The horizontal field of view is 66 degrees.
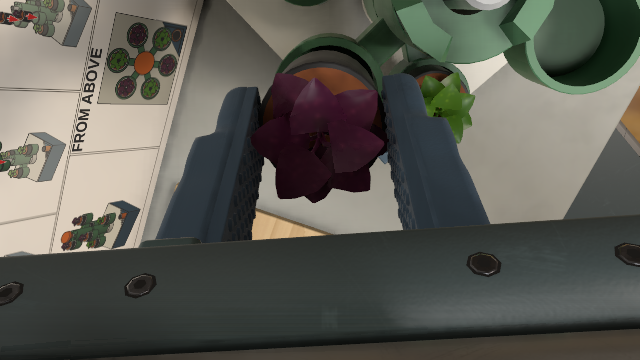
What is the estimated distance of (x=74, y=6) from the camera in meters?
0.321

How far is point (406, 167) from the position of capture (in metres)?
0.114

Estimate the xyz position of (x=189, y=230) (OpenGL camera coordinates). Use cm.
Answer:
(-2.7, -1.0, -10.2)

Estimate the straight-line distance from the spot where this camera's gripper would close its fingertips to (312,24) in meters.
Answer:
0.197

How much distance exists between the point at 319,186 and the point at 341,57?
0.179ft

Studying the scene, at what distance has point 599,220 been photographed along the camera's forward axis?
0.249 ft

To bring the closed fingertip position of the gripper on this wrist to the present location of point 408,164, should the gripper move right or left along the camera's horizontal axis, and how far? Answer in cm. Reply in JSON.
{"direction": "right", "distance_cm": 2.0}

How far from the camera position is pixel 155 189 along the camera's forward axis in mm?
471

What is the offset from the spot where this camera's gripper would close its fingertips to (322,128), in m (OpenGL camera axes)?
(0.000, -0.010, 0.031)

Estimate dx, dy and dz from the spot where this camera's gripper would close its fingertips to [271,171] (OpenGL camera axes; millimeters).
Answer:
(-46, -16, -299)

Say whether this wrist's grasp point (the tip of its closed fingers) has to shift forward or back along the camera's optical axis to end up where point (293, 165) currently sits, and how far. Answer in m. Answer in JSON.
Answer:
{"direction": "back", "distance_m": 0.032}

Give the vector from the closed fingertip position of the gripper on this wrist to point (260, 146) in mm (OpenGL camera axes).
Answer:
(-17, -14, 27)

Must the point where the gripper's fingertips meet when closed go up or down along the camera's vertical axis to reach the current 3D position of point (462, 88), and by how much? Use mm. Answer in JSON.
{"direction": "up", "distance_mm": 26}

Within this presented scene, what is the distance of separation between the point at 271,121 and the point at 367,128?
0.085 ft

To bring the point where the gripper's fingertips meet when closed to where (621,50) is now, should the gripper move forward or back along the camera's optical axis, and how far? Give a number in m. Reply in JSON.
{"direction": "forward", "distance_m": 0.042}

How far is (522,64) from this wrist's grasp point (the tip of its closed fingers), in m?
0.099

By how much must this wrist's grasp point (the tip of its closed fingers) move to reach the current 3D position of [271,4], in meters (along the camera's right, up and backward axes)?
(-0.034, 0.096, -0.175)

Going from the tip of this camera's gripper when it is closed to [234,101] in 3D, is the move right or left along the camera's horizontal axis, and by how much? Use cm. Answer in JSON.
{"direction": "left", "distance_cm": 2.6}

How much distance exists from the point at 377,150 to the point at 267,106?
41mm

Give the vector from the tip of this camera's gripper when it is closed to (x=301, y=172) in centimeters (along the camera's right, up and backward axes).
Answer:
(-0.6, -2.2, 3.1)
